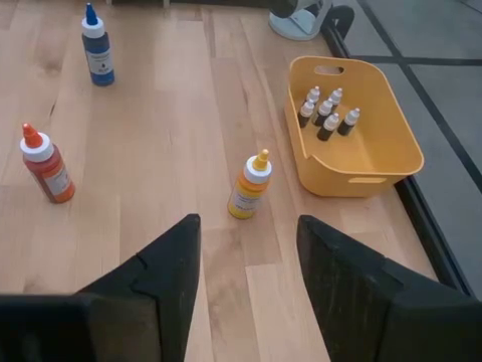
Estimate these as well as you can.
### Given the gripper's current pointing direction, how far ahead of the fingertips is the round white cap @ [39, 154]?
The approach-axis offset between the TCP and the round white cap @ [39, 154] is 0.206 meters.

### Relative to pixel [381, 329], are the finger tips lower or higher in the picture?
The finger tips are higher in the picture.

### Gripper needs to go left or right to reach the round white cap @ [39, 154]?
For alignment with the round white cap @ [39, 154], the direction of travel is left.

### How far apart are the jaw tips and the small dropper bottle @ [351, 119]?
The small dropper bottle @ [351, 119] sits 0.430 meters from the gripper's fingertips.

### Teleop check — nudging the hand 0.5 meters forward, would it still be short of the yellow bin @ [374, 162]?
No.

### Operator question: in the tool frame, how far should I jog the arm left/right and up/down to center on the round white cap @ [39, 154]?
To line the gripper up with the round white cap @ [39, 154] in its own frame, it should move 0.184 meters left and 0.033 meters down.

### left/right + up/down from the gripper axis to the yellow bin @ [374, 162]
To center the yellow bin @ [374, 162] on the tool axis, the gripper moves 0.217 meters right and 0.089 meters down.

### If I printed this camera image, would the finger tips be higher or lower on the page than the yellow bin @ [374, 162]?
In the camera image, the finger tips appear lower than the yellow bin @ [374, 162].

